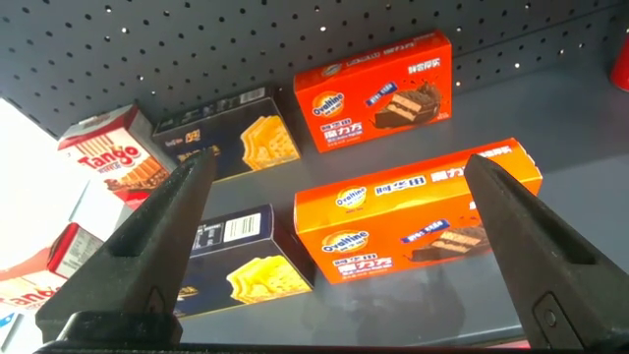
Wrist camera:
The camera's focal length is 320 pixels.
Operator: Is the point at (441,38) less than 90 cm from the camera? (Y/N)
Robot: Y
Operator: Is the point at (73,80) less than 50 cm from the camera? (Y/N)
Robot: Y
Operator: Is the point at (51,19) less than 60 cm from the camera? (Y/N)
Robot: Y
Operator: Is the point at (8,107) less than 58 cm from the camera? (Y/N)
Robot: Y
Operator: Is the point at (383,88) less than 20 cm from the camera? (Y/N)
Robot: N
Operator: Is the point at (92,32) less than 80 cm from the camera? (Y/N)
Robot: Y
